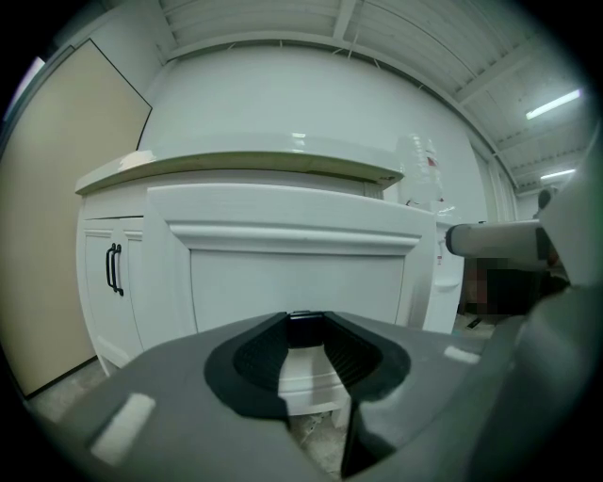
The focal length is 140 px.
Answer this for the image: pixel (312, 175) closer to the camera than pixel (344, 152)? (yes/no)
No
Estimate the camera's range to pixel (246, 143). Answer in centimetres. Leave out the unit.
19.8
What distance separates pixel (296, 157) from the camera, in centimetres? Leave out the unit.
21.6
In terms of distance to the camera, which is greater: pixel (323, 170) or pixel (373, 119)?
pixel (373, 119)
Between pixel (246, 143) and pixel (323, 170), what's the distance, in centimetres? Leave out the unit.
14.3
